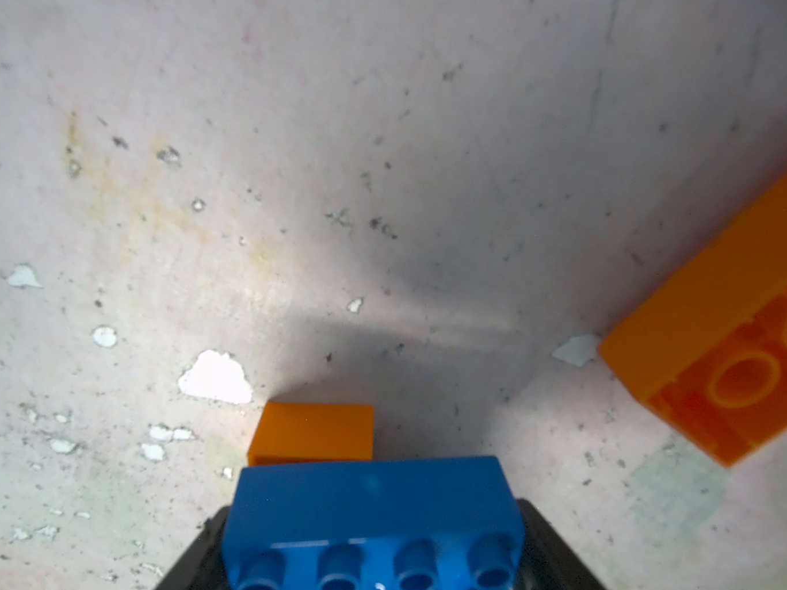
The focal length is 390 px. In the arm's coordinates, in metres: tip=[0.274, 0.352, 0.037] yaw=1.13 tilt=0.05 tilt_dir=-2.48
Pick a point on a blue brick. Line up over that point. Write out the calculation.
Blue brick: pixel (369, 501)
Spot straight below the gripper: (367, 518)
Gap right in the picture ~ 0.002 m
Gap up in the picture ~ 0.013 m
Picture right, in the arm's axes = (cos(yaw), sin(yaw)) = (cos(1.13), sin(1.13)) = (0.427, 0.904)
Picture up, in the arm's axes = (-sin(yaw), cos(yaw)) = (-0.904, 0.427)
Move = gap right * picture right + gap up * picture up = 0.002 * (0.427, 0.904) + 0.013 * (-0.904, 0.427) = (-0.011, 0.007) m
Target = tip + move = (0.274, 0.352) + (-0.011, 0.007) = (0.263, 0.359) m
Distance to move = sqrt((-0.011)**2 + 0.007**2) = 0.013 m
Lined up before moving (within 0.02 m)? 0.013 < 0.02, so yes
